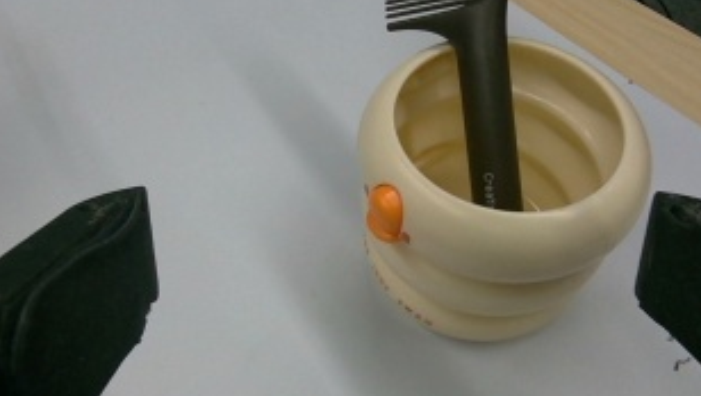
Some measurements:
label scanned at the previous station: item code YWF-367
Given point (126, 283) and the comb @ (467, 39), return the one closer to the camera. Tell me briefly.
The nearer one is point (126, 283).
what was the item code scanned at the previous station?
the item code was YWF-367.
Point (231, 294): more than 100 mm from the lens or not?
yes
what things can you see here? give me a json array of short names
["cream ringed cup", "black comb", "dark gripper fingers", "light wooden strip", "pale grey surface"]
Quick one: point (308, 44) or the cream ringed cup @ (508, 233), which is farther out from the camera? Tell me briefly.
It's point (308, 44).
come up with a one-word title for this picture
grooming
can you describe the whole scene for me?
a cream, rounded cup with ringed sides and a shiny orange decoration sits on a pale grey surface, with a black comb standing in it. two dark gripper fingers come in from the left and right edges, and a strip of light wood runs across the top right corner.
